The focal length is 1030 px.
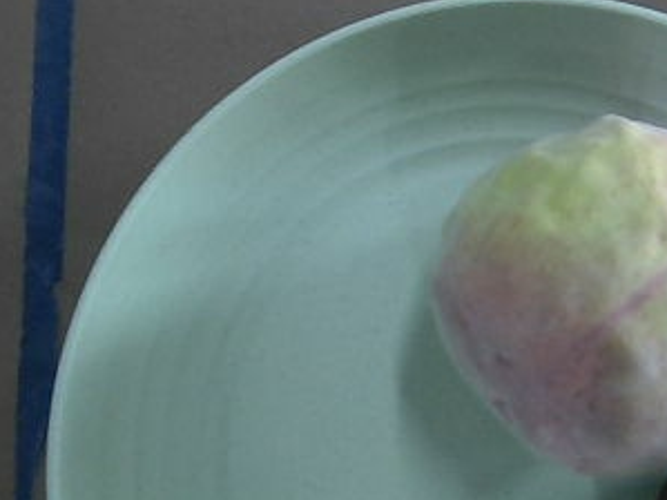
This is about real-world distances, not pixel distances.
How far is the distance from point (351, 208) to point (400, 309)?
1.15 inches

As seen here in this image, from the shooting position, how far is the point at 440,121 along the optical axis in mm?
270

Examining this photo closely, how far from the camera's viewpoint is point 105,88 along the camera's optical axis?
0.919 ft

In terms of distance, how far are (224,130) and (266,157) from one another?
0.014 metres

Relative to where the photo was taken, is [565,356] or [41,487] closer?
[565,356]

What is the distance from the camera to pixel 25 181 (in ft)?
0.910

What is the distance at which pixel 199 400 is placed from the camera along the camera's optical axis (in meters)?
0.263

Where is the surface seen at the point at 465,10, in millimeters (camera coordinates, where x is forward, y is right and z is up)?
(257, 33, 60)

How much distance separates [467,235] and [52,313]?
0.390 feet

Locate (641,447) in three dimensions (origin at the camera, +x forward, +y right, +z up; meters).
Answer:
(0.207, 0.062, -0.040)

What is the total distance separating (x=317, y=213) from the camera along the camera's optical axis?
268mm

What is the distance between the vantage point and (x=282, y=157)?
0.863ft

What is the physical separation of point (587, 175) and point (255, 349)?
102 mm

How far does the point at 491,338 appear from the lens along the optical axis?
0.209 m

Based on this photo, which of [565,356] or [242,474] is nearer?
[565,356]

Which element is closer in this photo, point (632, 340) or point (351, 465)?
point (632, 340)

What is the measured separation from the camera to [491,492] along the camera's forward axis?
26.5 cm

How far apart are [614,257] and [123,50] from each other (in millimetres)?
149

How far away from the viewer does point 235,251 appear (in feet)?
0.866

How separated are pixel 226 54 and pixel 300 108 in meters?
0.035

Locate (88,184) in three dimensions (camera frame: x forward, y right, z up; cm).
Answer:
(27.7, -6.5, 1.8)
